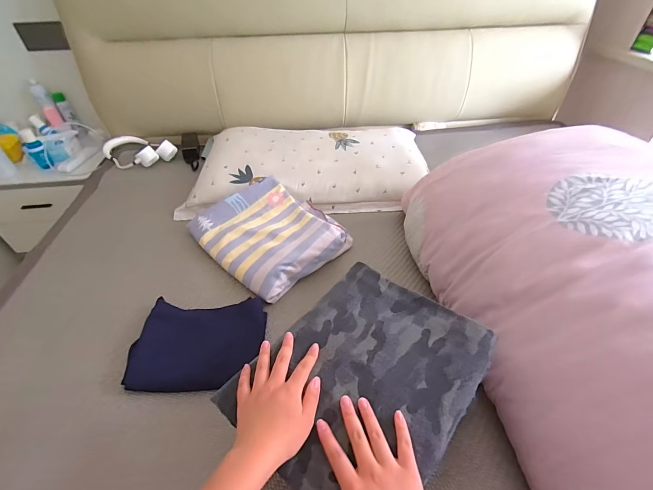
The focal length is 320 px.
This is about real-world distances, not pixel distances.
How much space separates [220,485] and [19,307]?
638mm

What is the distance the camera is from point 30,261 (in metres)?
0.787

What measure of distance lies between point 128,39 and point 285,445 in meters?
1.554

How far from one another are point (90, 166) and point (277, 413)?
132.9 centimetres

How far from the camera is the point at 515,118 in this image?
4.441 ft

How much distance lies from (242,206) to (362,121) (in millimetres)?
679

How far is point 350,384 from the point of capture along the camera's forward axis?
0.411 meters

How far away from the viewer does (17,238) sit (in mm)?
1259

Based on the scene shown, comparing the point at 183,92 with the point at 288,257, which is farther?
the point at 183,92

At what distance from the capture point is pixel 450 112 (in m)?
1.288

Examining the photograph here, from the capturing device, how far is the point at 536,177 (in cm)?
57.3

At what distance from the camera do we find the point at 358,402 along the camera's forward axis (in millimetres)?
389

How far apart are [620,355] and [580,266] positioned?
124 millimetres

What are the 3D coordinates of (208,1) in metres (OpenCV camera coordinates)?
(-0.525, -1.082, 1.430)

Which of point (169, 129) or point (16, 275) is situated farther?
point (169, 129)

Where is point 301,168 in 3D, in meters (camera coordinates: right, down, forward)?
(-0.074, -0.228, 0.962)

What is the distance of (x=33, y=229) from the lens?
1.269 meters

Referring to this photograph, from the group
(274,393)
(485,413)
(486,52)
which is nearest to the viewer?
(274,393)

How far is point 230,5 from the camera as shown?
148.7cm

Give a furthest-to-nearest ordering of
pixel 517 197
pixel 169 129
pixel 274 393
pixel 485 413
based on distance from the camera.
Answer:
pixel 169 129
pixel 517 197
pixel 485 413
pixel 274 393

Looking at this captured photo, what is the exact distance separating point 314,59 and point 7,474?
127.5cm

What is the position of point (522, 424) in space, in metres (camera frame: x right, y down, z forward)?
(0.254, 0.232, 0.417)
